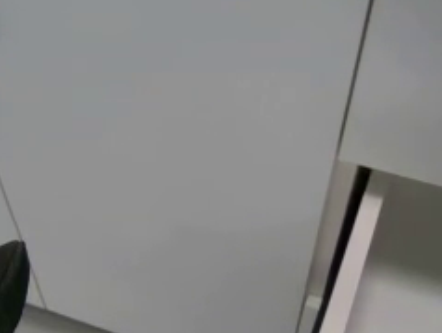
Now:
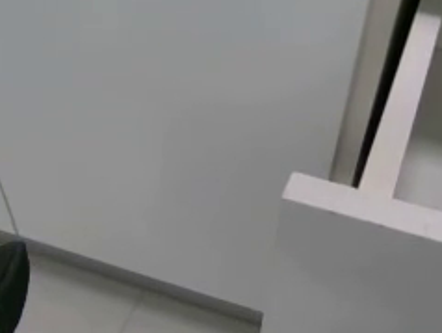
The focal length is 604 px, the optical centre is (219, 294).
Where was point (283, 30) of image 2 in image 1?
[264, 199]
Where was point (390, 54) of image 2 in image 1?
[347, 215]
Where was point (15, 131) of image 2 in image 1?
[49, 241]
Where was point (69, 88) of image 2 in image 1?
[95, 218]
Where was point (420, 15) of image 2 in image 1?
[366, 197]
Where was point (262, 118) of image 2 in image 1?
[250, 251]
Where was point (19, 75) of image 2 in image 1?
[54, 206]
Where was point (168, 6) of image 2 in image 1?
[175, 175]
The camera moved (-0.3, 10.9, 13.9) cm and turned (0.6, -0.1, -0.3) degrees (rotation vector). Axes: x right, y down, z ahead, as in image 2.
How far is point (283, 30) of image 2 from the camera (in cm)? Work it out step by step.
Same point in image 1: (264, 199)
Lens distortion: small
Without the rotation = (264, 199) rotated by (-0.6, 0.1, 0.3) degrees = (265, 206)
Disparity in y = 206 - 30 = 176 px
Pixels from centre = 206 - 294 = -88 px
Depth = (focal length · move down - pixels from centre · move ahead) / disparity = (604 · 10.9 - (-88) · 13.9) / 176 = (6583.6 - (-1223.2)) / 176 = 7806.8 / 176 = 44.4 cm
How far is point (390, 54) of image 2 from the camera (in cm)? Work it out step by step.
Same point in image 1: (347, 215)
Lens distortion: small
Without the rotation = (347, 215) rotated by (-0.6, 0.1, 0.3) degrees = (348, 222)
Disparity in y = 222 - 54 = 168 px
Pixels from centre = 222 - 294 = -72 px
Depth = (focal length · move down - pixels from centre · move ahead) / disparity = (604 · 10.9 - (-72) · 13.9) / 168 = (6583.6 - (-1000.8)) / 168 = 7584.4 / 168 = 45.1 cm
